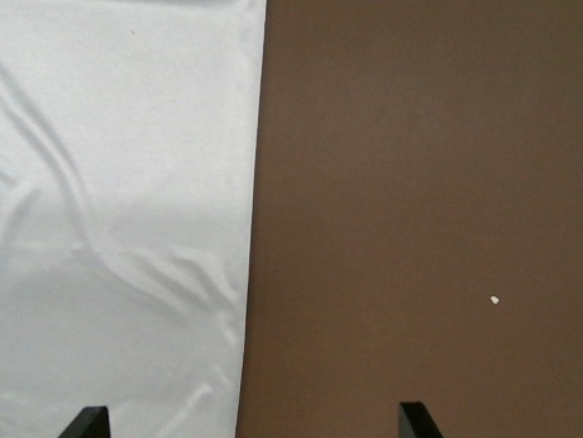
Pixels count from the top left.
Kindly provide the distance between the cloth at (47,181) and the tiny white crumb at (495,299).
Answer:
55.4 centimetres.
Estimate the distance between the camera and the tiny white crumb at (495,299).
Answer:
59.5 centimetres.
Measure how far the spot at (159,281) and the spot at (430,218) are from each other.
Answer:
33.2 centimetres.
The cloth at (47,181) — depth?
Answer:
57.1 centimetres.
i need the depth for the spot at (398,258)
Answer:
58.8 centimetres.
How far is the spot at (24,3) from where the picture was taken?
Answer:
54.6 centimetres.
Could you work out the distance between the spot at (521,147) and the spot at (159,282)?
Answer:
45.6 centimetres.
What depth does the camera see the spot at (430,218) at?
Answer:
58.2 centimetres.
